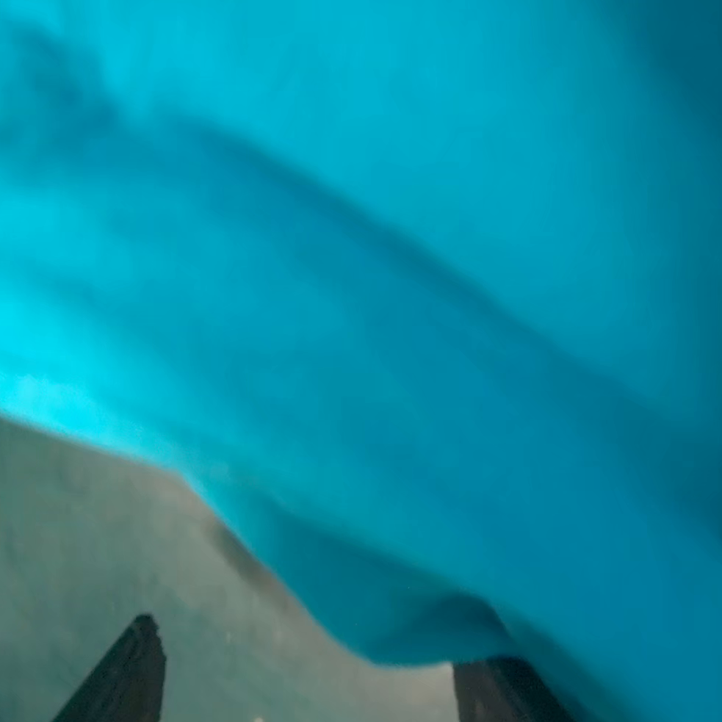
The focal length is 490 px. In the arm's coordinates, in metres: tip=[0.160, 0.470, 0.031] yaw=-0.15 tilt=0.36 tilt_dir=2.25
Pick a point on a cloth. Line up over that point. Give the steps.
Cloth: at (517, 135)
Going straight down, the gripper lands at: (311, 587)
Offset right in the image: about 0.034 m
Offset up in the image: about 0.086 m
Image right, in the arm's axes = (cos(yaw), sin(yaw)) = (cos(-0.15), sin(-0.15)) = (0.989, -0.149)
Image up, in the arm's axes = (-sin(yaw), cos(yaw)) = (0.149, 0.989)
Move = offset right * image right + offset up * image up = 0.034 * (0.989, -0.149) + 0.086 * (0.149, 0.989) = (0.046, 0.080) m
New position = tip + move = (0.160, 0.470) + (0.046, 0.080) = (0.206, 0.550) m
Distance to move = sqrt(0.046^2 + 0.080^2) = 0.092 m
Lined up before moving (within 0.02 m)? 0.092 >= 0.02, so no
